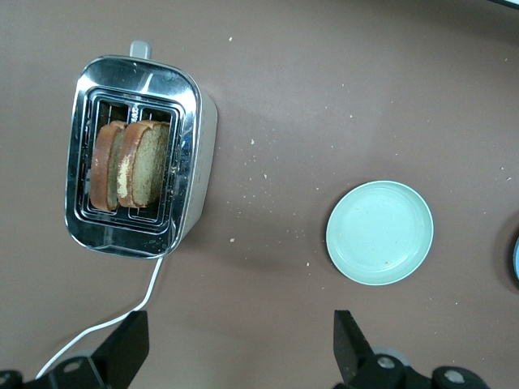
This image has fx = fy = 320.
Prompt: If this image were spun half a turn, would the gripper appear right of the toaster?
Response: No

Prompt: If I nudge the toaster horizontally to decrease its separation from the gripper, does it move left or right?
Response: Right

